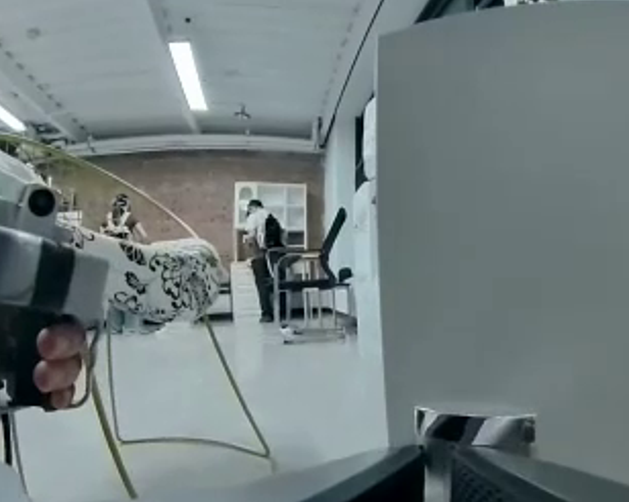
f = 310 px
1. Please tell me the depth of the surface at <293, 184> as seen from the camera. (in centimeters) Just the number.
500.8
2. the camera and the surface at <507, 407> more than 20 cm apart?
No.
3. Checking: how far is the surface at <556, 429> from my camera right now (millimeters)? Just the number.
72
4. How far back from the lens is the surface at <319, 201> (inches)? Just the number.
195.6
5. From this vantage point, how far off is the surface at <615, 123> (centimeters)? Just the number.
7.4
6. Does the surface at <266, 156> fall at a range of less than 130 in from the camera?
No.
